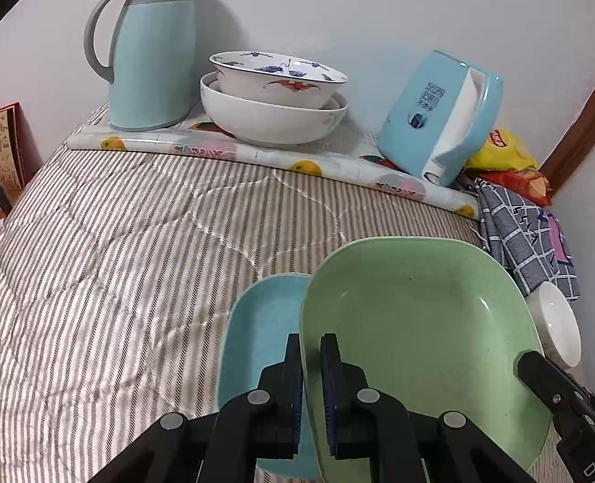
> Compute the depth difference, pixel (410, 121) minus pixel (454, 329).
20.1 cm.
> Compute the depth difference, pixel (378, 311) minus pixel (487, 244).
-19.0 cm.
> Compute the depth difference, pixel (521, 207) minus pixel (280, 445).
28.0 cm.
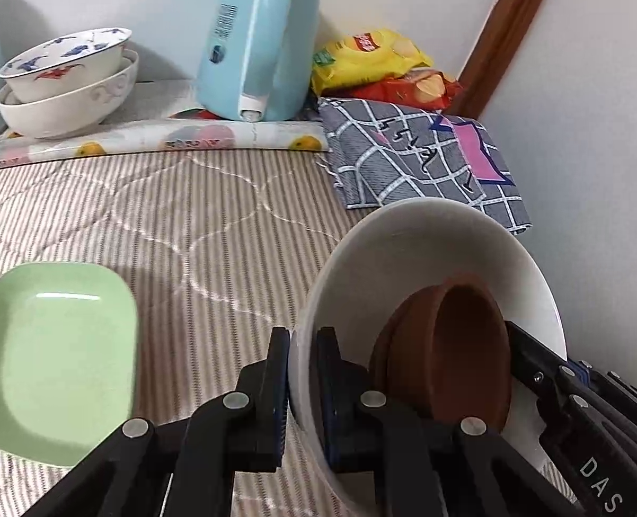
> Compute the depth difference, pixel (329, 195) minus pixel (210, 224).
6.1 cm.
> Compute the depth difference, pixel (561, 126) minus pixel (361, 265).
26.9 cm.
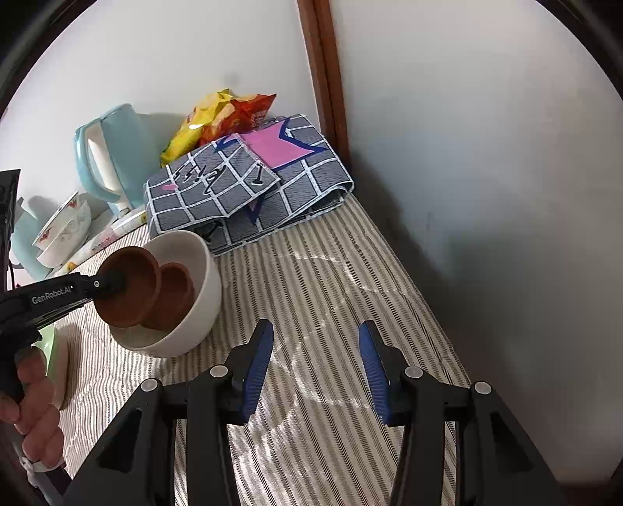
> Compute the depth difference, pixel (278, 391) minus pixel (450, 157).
-6.9 cm.
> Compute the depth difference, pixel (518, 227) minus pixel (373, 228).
-8.3 cm.
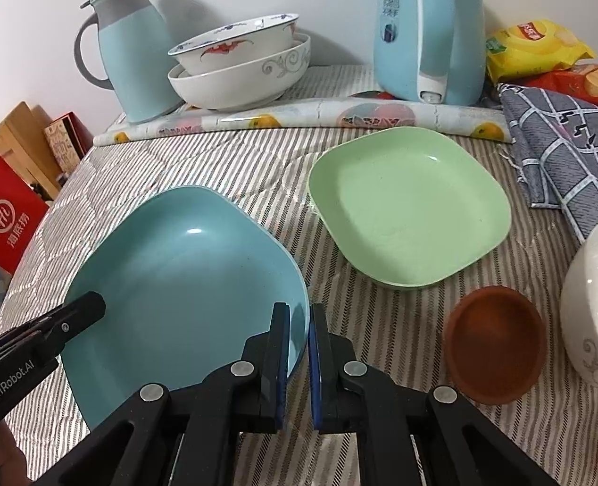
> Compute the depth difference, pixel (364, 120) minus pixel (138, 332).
11.7 cm.
